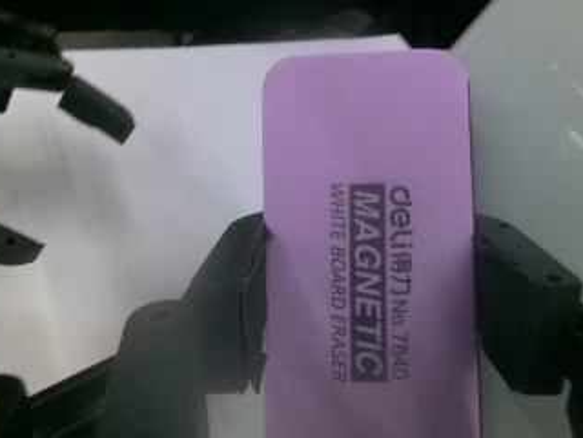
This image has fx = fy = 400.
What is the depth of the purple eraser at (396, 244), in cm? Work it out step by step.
Actual size ≈ 4.2 cm
Endpoints: (270, 244), (470, 244)
Size in pixels = 470 − 270 = 200 px
Distance from the camera = focal length × actual size ÷ size in pixels = 400 × 4.2 ÷ 200 = 8.4 cm
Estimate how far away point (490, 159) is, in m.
0.123
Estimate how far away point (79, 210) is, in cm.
26.4
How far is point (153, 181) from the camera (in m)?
0.291
